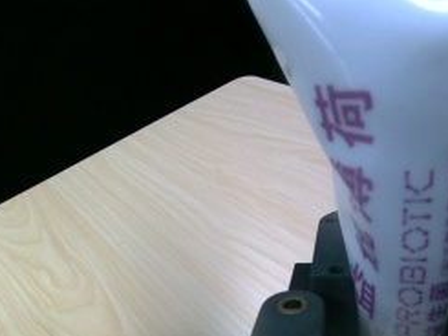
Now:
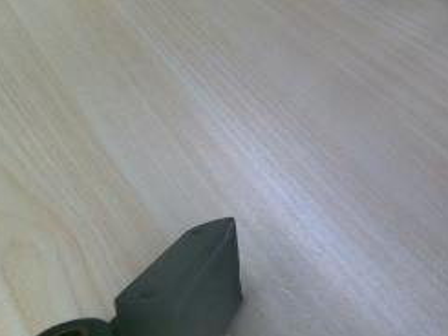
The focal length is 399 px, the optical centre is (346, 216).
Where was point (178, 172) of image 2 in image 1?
out of view
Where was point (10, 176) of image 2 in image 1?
out of view
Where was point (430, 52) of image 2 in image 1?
out of view
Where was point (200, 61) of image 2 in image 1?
out of view
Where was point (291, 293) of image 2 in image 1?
out of view
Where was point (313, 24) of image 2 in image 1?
out of view
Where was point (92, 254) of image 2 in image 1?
out of view
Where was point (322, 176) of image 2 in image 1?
out of view
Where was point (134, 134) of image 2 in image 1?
out of view
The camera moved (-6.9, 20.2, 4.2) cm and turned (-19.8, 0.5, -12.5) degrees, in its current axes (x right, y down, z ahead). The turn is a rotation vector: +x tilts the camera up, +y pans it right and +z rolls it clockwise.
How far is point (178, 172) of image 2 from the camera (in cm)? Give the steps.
Same point in image 1: out of view, so can't triangulate
Estimated depth ≈ 12.2 cm
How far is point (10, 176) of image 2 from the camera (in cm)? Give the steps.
Same point in image 1: out of view, so can't triangulate
Estimated depth ≈ 12.1 cm
